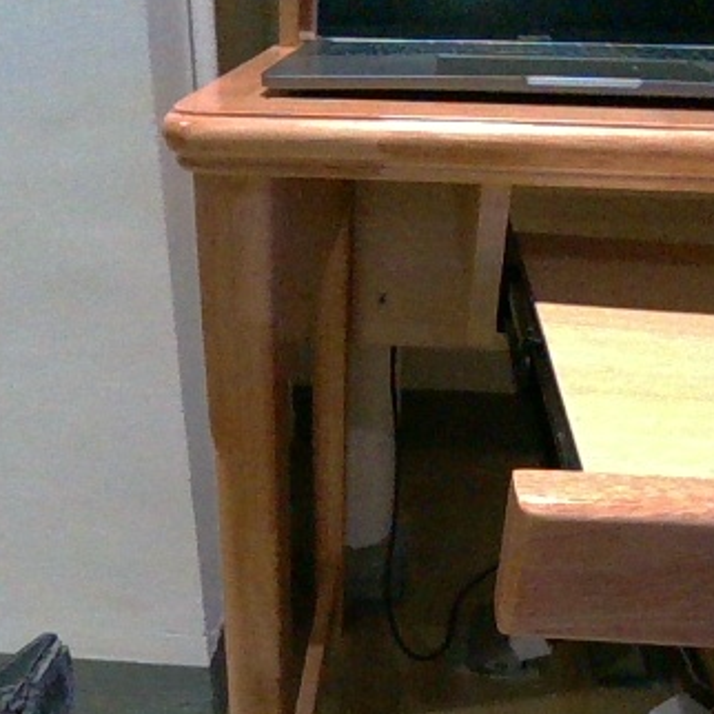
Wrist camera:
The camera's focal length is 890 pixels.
Along the camera's viewing axis, the desk leg near <267, 233> is four hundred twelve millimetres out.
With respect to the gripper tips, the lateral displacement of the desk leg near <267, 233> is forty-four millimetres left.
